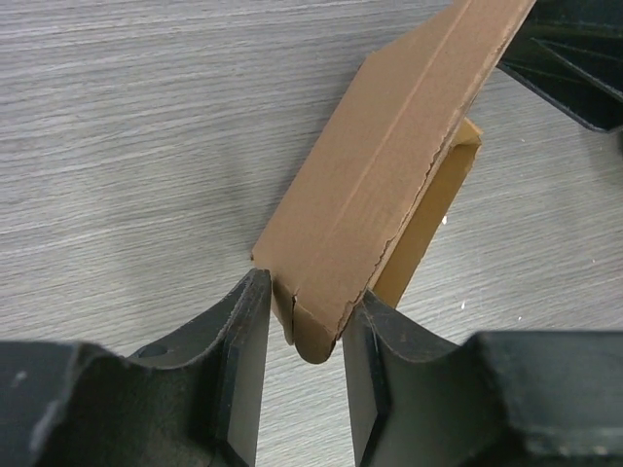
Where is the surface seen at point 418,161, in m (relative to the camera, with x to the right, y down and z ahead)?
(0.033, -0.023, 0.119)

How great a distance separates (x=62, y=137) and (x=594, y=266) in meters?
0.365

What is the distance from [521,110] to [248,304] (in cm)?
24.8

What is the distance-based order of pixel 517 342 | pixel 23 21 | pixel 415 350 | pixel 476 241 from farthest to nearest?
pixel 476 241 → pixel 23 21 → pixel 415 350 → pixel 517 342

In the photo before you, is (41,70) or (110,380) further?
(41,70)

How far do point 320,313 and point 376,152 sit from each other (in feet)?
0.194

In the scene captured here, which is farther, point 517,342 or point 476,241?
point 476,241

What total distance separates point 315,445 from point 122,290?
0.153 meters

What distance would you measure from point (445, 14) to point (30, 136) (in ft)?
0.663

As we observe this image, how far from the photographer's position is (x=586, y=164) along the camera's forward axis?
280 mm

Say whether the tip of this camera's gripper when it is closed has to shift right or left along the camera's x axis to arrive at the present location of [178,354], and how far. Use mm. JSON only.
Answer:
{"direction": "left", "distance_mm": 22}

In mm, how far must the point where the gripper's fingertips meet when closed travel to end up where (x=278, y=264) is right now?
20

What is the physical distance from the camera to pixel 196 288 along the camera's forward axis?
21.8cm

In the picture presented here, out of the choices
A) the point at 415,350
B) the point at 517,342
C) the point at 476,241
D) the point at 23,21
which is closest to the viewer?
the point at 517,342

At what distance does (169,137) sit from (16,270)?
0.344 feet

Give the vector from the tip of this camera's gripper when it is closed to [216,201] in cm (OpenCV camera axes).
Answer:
(-5.1, -3.7, 6.8)

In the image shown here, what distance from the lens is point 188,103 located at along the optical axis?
0.688ft

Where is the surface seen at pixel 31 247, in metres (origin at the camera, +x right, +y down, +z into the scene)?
(-0.146, 0.006, 0.196)

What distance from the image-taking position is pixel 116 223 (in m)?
0.205

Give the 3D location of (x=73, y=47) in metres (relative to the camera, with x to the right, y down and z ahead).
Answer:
(-0.123, -0.097, 0.194)

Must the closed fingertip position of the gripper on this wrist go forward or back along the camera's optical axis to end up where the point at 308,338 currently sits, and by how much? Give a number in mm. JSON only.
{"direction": "back", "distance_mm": 19}

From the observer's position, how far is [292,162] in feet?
0.743

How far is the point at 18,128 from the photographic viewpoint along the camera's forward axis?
191 mm

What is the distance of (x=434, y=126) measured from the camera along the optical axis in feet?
0.393

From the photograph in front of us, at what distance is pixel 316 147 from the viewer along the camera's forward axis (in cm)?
21.1

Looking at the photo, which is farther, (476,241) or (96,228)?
(476,241)

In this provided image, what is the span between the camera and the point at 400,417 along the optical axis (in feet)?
0.199
